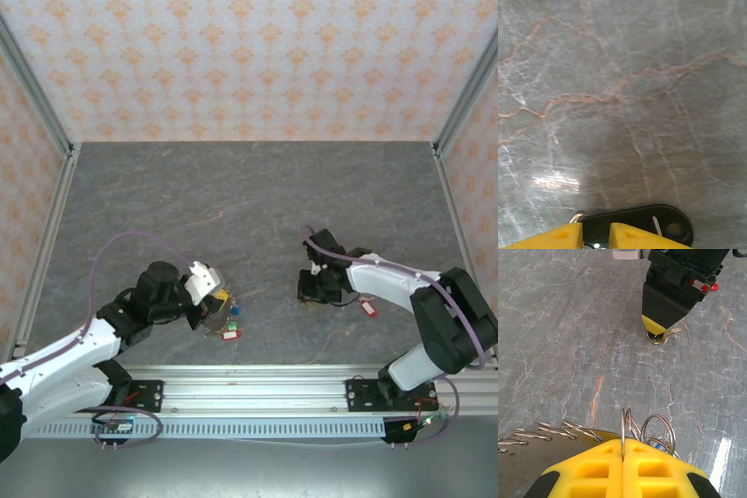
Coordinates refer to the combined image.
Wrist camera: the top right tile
left/right distance from the fingertips to the black-tagged key at (643, 221)
Give it in centimetres. Leave out the unit. Count left as positive.
-1.7
